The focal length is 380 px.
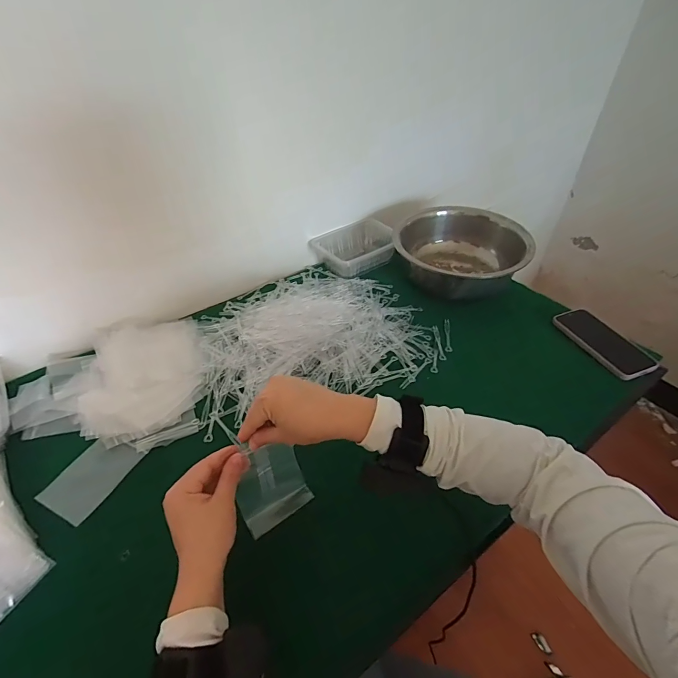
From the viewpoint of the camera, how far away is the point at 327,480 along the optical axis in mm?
490

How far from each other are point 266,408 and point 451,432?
0.18 meters

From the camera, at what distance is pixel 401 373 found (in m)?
0.61

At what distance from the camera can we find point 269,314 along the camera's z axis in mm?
659

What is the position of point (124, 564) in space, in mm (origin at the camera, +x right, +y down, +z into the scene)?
(-286, 301, 502)

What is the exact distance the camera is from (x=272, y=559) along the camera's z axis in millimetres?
464

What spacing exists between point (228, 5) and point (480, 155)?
68.9 cm

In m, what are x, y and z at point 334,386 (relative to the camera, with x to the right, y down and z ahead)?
(-0.007, 0.074, 0.590)

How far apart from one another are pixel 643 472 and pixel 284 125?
61.31 inches

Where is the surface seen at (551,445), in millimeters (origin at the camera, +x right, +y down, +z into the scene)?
(201, 100, 355)

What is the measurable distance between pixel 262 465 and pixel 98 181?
74.2 centimetres

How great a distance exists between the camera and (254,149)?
2.804 ft

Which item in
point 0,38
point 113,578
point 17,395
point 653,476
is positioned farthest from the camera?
point 653,476

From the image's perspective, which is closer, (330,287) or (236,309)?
(236,309)

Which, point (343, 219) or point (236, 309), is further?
point (343, 219)

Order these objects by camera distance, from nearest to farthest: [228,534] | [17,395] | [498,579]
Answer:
1. [228,534]
2. [17,395]
3. [498,579]

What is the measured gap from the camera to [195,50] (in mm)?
770

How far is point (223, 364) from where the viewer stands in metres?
0.62

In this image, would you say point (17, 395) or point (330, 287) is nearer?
point (17, 395)

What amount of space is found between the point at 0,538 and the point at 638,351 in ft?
2.91

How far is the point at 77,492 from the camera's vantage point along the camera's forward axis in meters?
0.48

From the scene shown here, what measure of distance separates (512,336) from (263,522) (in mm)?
495

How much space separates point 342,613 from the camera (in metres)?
0.45
